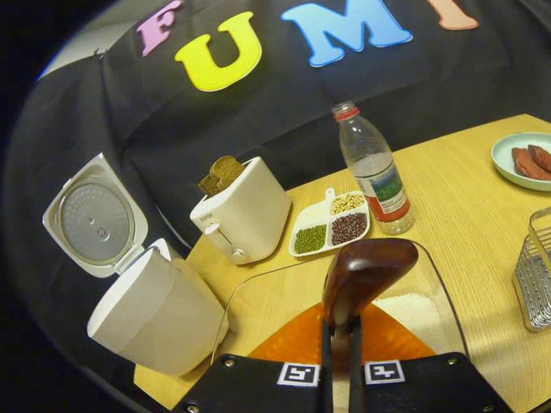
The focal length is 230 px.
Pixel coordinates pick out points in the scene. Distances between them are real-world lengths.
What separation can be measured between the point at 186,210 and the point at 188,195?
0.298 feet

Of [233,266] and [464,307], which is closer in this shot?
[464,307]

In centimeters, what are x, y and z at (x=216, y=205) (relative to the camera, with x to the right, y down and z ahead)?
(-10.5, -0.3, 39.6)

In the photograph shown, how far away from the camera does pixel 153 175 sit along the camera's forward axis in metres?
0.939

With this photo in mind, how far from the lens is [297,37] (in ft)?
1.718

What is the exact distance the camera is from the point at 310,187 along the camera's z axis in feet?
2.081

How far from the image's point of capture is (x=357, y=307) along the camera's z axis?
0.089 m

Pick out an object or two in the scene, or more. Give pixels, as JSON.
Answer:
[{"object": "rice cooker", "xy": [157, 315]}, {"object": "wooden spoon", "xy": [362, 276]}, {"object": "clear rice container", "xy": [423, 301]}]

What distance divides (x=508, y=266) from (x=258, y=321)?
0.357 metres

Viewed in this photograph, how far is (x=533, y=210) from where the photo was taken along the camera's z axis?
0.160 m

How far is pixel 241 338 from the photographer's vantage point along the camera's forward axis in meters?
0.299

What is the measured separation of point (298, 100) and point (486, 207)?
23.87 inches

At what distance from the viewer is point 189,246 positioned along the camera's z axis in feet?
3.798

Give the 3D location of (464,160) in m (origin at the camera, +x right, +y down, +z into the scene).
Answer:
(0.381, -0.113, 0.347)

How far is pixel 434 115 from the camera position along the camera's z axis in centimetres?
51.0

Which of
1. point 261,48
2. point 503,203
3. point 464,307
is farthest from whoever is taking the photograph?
point 261,48

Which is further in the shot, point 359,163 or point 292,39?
point 292,39

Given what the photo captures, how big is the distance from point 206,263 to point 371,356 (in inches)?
23.30
